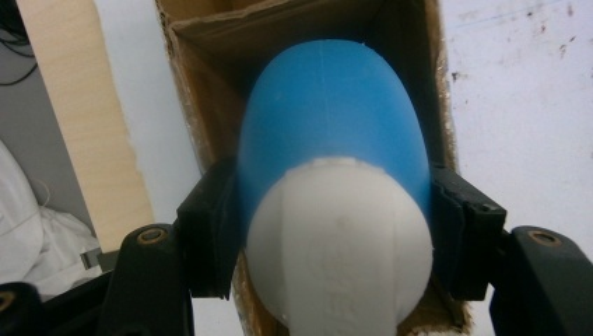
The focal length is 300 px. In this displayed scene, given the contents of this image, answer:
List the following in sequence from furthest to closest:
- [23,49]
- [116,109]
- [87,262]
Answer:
[23,49], [87,262], [116,109]

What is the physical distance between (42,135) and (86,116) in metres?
0.965

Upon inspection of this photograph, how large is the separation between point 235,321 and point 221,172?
27.3cm

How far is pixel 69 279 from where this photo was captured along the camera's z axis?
103.2 centimetres

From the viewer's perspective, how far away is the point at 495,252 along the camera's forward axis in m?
0.073

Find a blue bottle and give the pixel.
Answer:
[334, 111]

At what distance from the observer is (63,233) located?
40.12 inches

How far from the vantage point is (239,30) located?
0.130 m

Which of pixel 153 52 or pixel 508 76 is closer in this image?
pixel 508 76

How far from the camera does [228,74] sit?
6.58 inches

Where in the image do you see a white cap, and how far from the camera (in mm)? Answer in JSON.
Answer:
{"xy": [341, 245], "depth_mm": 57}

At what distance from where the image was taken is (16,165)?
3.358 ft

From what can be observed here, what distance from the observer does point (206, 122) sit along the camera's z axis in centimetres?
12.6

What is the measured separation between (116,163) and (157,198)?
0.059 meters

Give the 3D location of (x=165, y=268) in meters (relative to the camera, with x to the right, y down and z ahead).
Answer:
(-0.026, 0.020, 0.061)

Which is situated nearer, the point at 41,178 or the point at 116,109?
the point at 116,109

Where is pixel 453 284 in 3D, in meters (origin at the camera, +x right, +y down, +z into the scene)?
(0.041, 0.030, 0.078)

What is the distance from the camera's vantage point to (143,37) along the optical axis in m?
0.282

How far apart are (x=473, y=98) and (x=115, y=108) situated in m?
0.340
